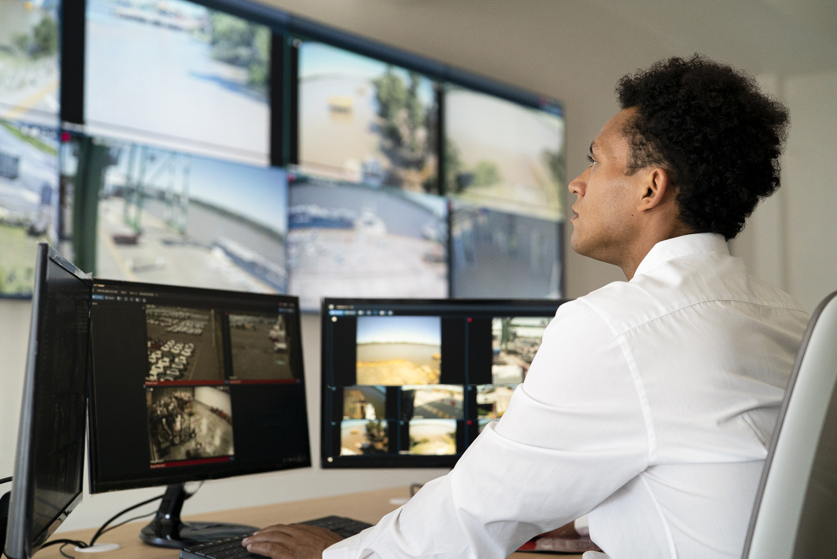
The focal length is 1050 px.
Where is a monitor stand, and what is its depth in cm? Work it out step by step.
Position in the image: (185, 530)
Opposite edges: (151, 520), (258, 529)
Size in pixels = sqrt((258 - 151)**2 + (529 - 520)**2) = 107 px
True size ~ 17.6 cm
Depth = focal length * true size / size in pixels = 1050 * 17.6 / 107 = 172.7 cm
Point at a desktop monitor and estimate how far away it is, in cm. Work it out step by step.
Position in the image: (192, 394)
Opposite edges: (166, 545), (209, 291)
Size in pixels = sqrt((209 - 166)**2 + (545 - 291)**2) = 258 px
True size ~ 42.2 cm
Depth = focal length * true size / size in pixels = 1050 * 42.2 / 258 = 171.7 cm
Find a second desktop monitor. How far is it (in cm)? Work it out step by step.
Position in the image: (420, 376)
Opposite edges: (323, 417), (561, 302)
Size in pixels = sqrt((561 - 323)**2 + (417 - 302)**2) = 264 px
True size ~ 48.4 cm
Depth = focal length * true size / size in pixels = 1050 * 48.4 / 264 = 192.5 cm
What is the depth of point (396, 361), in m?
1.923
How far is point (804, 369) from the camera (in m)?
1.241
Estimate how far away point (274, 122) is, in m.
2.426
